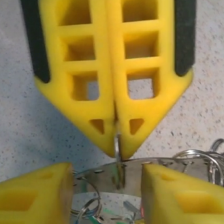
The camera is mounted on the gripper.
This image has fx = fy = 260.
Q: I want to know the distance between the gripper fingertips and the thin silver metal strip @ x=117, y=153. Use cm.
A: 1.4 cm.
